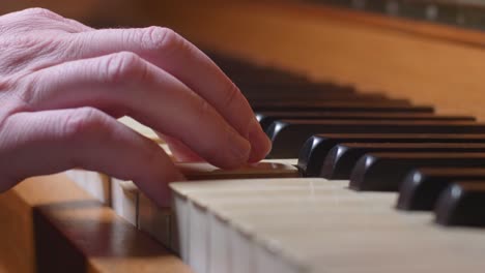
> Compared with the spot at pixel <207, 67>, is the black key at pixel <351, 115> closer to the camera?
No.
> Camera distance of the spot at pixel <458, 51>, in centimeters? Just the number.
70.2
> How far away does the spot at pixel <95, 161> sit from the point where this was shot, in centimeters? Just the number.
50.4
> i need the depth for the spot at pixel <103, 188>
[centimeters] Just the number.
57.0
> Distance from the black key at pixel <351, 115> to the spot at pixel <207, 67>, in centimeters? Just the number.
10.6
